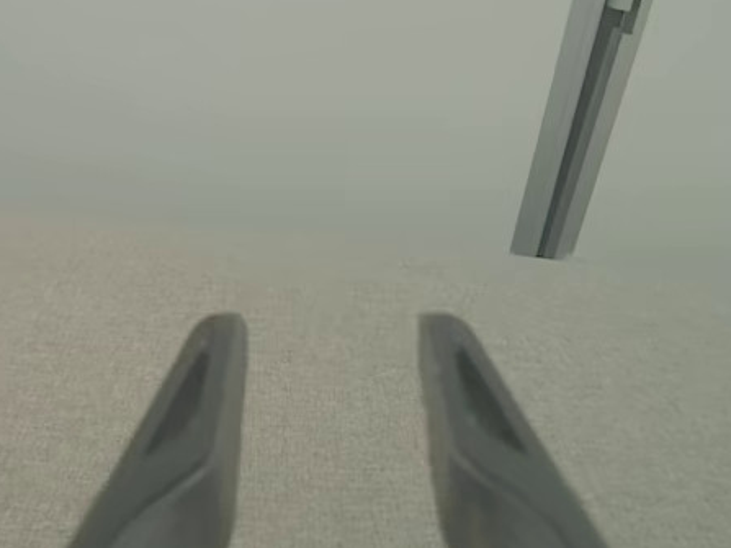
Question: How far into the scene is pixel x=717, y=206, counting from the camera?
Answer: 812mm

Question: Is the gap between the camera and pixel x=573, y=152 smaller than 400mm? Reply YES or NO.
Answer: NO

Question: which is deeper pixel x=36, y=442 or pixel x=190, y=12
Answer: Pixel x=190, y=12

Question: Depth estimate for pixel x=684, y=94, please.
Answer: 760mm

